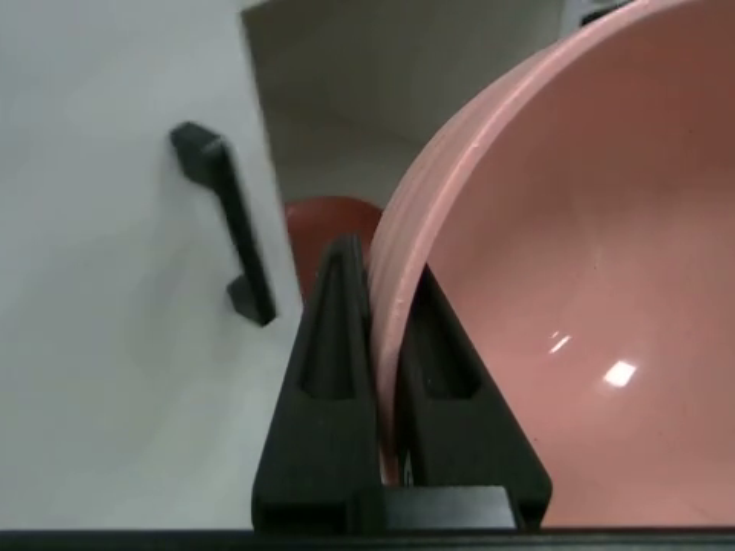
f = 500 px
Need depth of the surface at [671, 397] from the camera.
roughly 17.4 cm
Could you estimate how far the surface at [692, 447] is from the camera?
roughly 17.0 cm
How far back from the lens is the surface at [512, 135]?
roughly 13.2 cm
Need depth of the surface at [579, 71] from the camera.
roughly 12.3 cm
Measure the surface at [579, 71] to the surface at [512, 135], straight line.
roughly 2.1 cm
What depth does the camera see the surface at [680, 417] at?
roughly 17.2 cm
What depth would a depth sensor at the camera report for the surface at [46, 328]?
roughly 14.9 cm
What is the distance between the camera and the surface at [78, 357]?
roughly 16.2 cm
